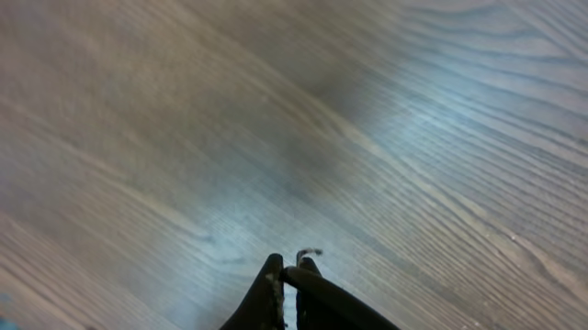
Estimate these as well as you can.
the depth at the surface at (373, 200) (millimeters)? 252mm
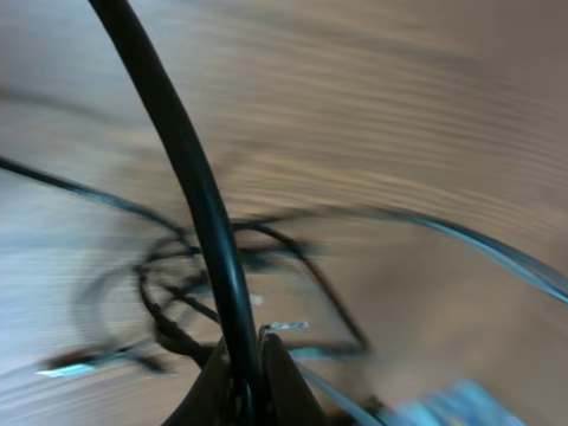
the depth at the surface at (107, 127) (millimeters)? 204mm
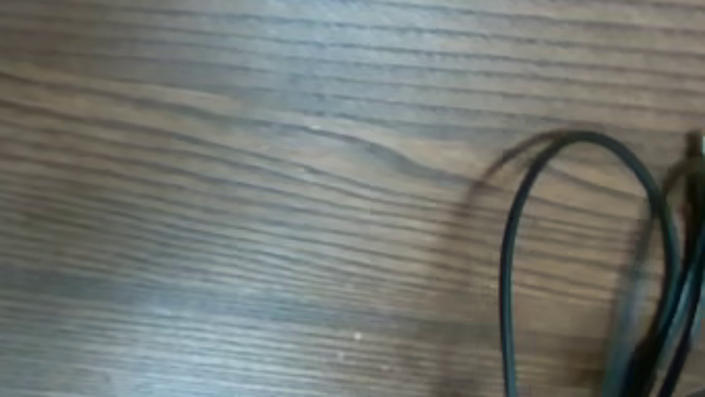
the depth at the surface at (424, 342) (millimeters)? 280mm
